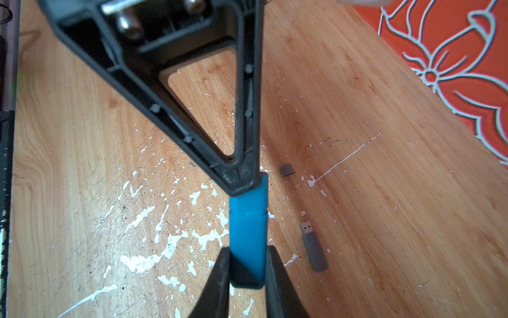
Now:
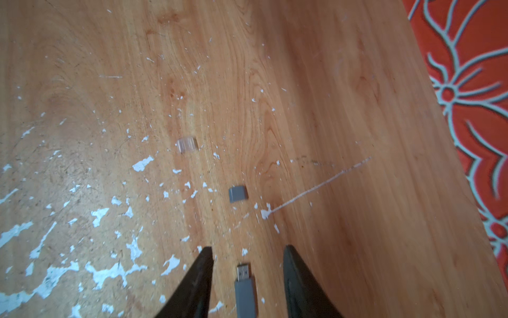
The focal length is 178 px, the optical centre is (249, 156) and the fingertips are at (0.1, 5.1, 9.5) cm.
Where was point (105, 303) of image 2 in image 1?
[210, 260]
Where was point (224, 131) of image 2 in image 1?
[266, 129]
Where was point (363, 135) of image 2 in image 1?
[371, 116]
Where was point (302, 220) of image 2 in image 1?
[342, 184]
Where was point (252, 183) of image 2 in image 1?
[295, 162]
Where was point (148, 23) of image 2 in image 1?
[202, 74]
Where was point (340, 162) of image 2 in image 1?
[359, 138]
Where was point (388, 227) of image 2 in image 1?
[417, 182]
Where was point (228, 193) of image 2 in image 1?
[280, 171]
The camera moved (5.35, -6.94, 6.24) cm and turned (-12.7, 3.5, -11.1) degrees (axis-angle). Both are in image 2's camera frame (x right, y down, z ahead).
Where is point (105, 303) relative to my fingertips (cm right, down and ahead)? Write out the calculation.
In image 1: (210, 260)
Lens distortion: small
Without the rotation = (210, 260) rotated by (12.7, -3.5, 11.1) degrees = (188, 205)
Shift in y = 205 - 303 = -98 px
Pixels from centre = 205 - 156 = 49 px
Depth = (focal length × move down - pixels from centre × move ahead) / shift = (178 × (-6.94) - 49 × 6.24) / (-98) = (-1235.32 - 305.76) / (-98) = -1541.08 / (-98) = 15.7 cm
Right of the camera ≈ -12.7 cm
Down from the camera ≈ 12.1 cm
From the fingertips = (right, down, depth) - fingertips = (-12.7, 12.1, 15.7) - (0.1, 5.1, 9.5) = (-12.8, 7.0, 6.2) cm
Is that point where the fingertips would close? no
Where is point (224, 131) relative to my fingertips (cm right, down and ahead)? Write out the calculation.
In image 1: (266, 129)
Lens distortion: small
Without the rotation = (266, 129) rotated by (12.7, -3.5, 11.1) degrees = (265, 90)
Shift in x = 265 - 224 = 41 px
Pixels from centre = 265 - 249 = 16 px
Depth = (focal length × move right - pixels from centre × move ahead) / shift = (178 × 5.35 - 16 × 6.24) / 41 = (952.3 - 99.84) / 41 = 852.46 / 41 = 20.8 cm
Right of the camera ≈ -2.9 cm
Down from the camera ≈ -2.7 cm
From the fingertips = (right, down, depth) - fingertips = (-2.9, -2.7, 20.8) - (0.1, 5.1, 9.5) = (-3.0, -7.8, 11.3) cm
Is that point where the fingertips would close? no
